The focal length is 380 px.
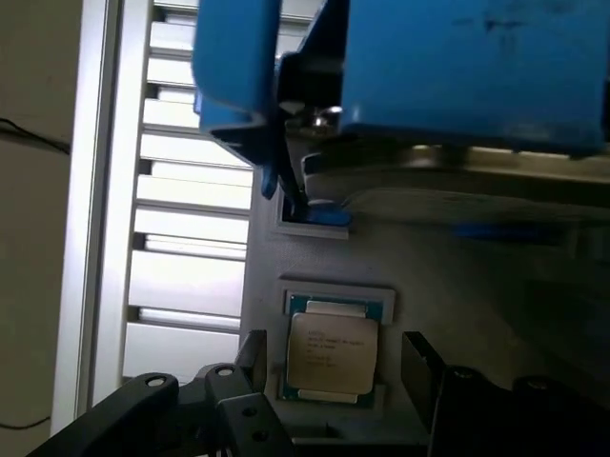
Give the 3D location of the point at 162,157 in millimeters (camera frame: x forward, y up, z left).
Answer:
(195, 39, 74)

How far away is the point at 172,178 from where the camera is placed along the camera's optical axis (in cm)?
19.6

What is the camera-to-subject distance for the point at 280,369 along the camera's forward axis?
0.184 m

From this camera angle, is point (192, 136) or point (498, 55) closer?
point (498, 55)

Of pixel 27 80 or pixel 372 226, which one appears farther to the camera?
pixel 27 80

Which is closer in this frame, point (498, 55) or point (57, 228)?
point (498, 55)

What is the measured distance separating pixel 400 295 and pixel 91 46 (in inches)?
7.99

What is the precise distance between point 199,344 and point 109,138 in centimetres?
11.9

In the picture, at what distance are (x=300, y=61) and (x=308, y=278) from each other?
15.4 centimetres

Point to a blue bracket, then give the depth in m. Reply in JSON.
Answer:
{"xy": [457, 67], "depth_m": 0.035}

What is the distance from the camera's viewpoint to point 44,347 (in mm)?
1030

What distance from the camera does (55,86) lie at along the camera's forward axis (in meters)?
0.993

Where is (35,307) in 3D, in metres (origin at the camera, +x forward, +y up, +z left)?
(1.026, -0.206, 0.743)

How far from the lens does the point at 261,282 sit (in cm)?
19.0

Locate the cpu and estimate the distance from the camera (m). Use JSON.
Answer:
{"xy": [331, 350], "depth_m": 0.176}

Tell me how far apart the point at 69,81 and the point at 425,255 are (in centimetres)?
113.6

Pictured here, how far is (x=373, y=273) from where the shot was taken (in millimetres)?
189

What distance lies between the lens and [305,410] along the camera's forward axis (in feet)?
0.614

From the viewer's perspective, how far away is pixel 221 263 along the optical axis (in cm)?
19.6
